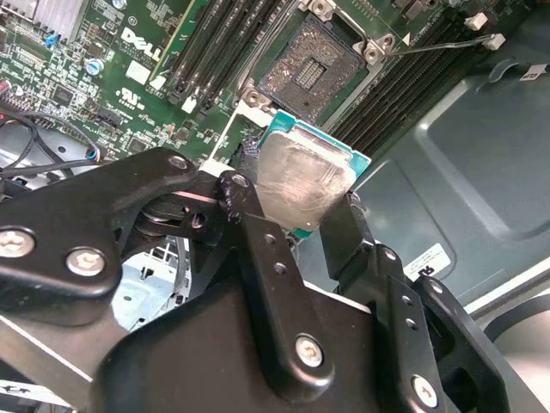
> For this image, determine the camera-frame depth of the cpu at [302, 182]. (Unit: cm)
about 14.5cm
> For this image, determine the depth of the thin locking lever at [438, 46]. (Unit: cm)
about 19.1cm
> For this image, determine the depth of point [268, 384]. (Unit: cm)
about 6.0cm
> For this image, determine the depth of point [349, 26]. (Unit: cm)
about 21.5cm
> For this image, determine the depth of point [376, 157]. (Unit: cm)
about 27.8cm
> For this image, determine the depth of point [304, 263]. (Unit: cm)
about 30.1cm
